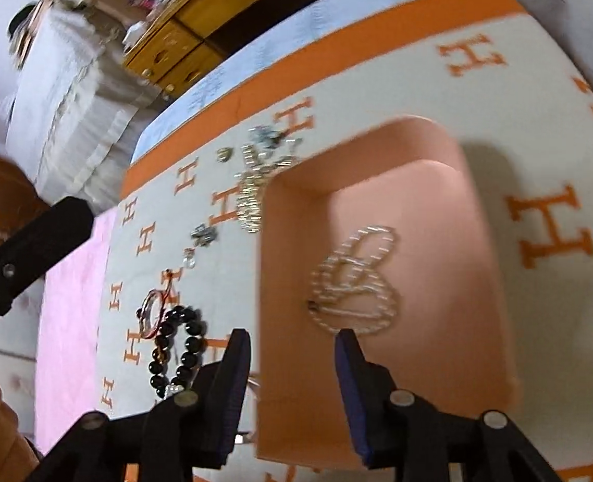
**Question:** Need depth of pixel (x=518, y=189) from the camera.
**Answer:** 149 millimetres

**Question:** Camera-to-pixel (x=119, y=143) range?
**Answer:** 1326 millimetres

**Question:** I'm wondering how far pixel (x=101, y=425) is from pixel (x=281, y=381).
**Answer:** 125 millimetres

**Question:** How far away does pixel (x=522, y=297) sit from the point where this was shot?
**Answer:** 133 millimetres

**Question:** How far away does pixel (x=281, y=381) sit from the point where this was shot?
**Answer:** 172 millimetres

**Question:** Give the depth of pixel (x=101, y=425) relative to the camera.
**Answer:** 59 millimetres

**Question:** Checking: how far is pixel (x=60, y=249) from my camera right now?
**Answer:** 95 millimetres

